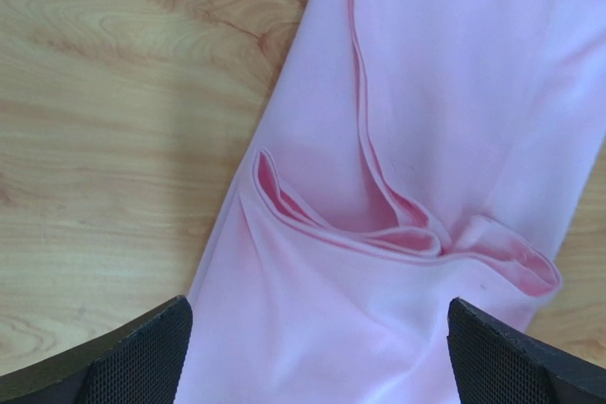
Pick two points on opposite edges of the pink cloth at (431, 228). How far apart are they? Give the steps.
True span ≈ 22.2 cm
Opposite edges: (244, 155), (561, 279)
Span in the image = √((561 − 244)² + (279 − 155)²) = 340 px
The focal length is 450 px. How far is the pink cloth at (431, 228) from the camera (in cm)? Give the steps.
Depth = focal length × true span / span in the image = 450 × 22.2 / 340 = 29.4 cm
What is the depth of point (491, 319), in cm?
12.3
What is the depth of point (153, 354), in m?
0.115
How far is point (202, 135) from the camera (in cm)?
24.6
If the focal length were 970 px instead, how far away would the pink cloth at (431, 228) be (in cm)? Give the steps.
Depth = focal length × true span / span in the image = 970 × 22.2 / 340 = 63.3 cm
